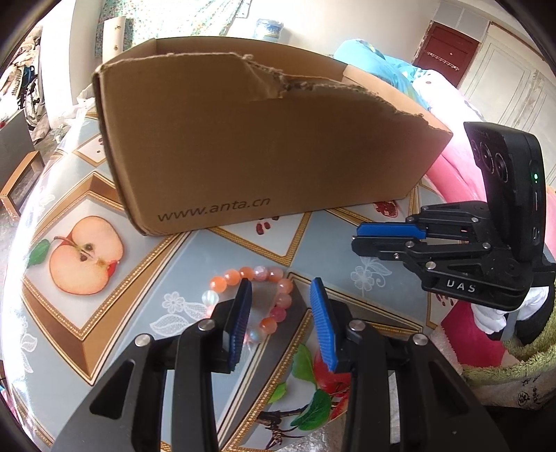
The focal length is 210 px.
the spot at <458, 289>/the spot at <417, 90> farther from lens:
spot at <417, 90>
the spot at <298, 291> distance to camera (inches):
5.4
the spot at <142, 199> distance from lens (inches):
3.9
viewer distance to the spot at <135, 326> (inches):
3.7
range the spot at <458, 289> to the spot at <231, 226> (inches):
6.1
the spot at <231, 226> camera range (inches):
5.9
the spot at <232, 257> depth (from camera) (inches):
5.4
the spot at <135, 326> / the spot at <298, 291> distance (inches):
4.1
